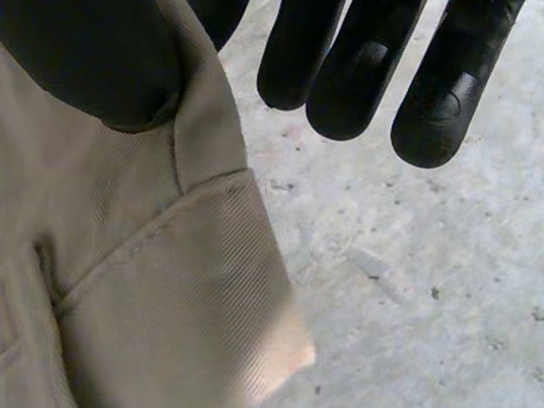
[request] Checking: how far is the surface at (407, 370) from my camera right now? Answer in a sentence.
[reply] The distance from the camera to the surface at (407, 370) comes out to 53.6cm.
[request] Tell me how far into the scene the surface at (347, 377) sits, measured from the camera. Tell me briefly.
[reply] The surface at (347, 377) lies at roughly 53.1cm from the camera.
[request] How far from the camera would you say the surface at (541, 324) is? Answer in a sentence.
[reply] By my estimate, the surface at (541, 324) is 55.6cm from the camera.
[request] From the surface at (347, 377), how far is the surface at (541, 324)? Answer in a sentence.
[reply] A string stretched from the surface at (347, 377) to the surface at (541, 324) would measure 20.6cm.
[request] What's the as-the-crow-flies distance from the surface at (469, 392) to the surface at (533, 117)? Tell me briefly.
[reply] Straight-line distance, the surface at (469, 392) to the surface at (533, 117): 30.8cm.
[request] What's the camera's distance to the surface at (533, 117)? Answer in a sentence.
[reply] Seen from the camera, the surface at (533, 117) lies at a depth of 60.8cm.
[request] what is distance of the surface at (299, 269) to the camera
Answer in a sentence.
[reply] Looking through the camera, the surface at (299, 269) is about 55.1cm away.
